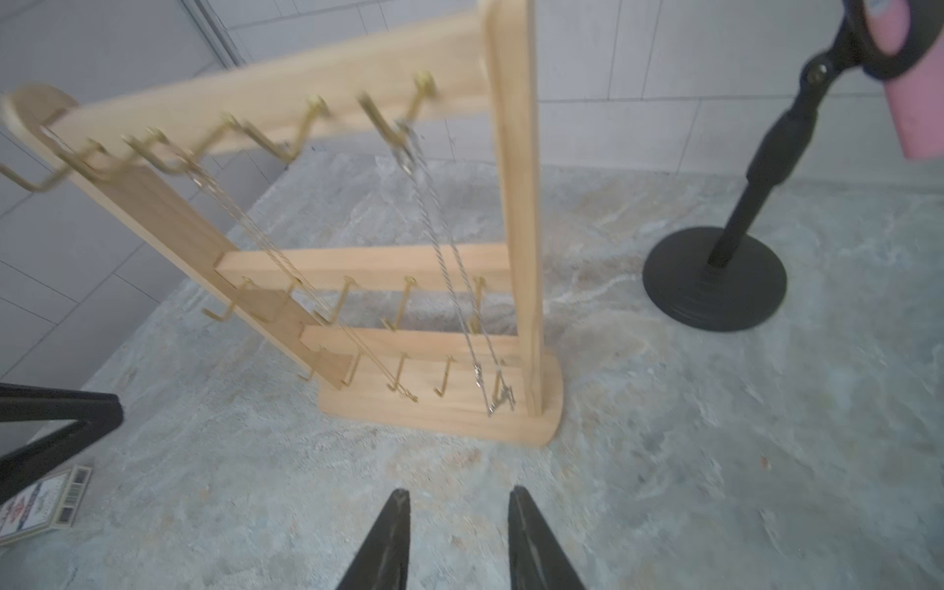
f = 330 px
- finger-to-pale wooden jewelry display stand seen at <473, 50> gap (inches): 4.6
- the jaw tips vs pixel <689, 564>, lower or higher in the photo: higher
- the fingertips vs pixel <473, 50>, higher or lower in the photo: lower
